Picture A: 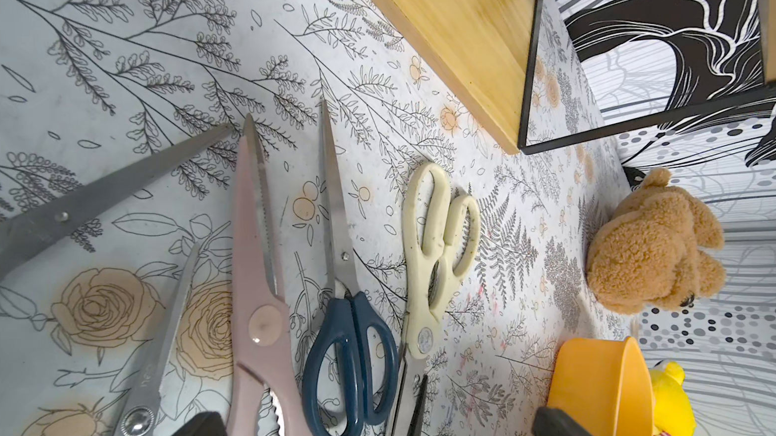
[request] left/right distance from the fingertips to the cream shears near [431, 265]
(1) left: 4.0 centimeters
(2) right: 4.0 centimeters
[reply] 2
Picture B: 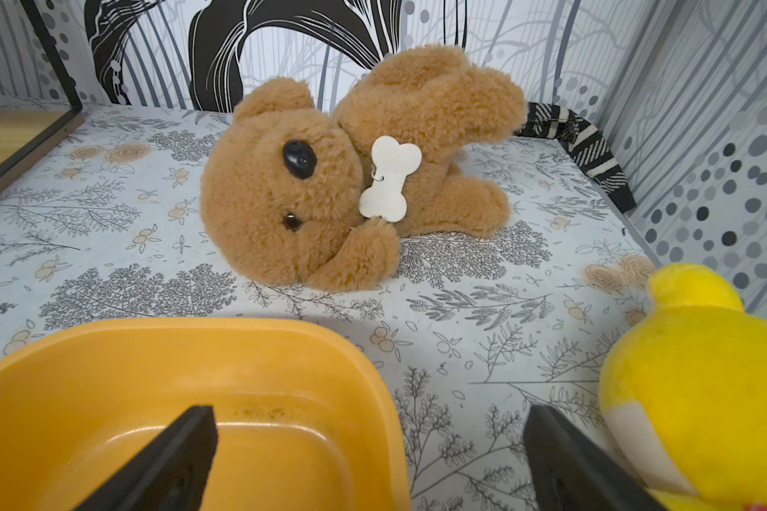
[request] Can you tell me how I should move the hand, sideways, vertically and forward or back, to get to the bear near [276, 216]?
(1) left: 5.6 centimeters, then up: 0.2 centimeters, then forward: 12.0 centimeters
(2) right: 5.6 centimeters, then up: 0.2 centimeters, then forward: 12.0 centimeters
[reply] 1
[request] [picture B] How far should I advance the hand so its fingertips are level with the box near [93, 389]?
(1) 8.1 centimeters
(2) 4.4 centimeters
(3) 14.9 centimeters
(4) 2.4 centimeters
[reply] 2
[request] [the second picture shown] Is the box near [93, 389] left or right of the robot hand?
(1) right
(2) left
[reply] 2
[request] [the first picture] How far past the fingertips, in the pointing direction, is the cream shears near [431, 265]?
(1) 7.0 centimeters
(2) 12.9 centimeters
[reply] 2
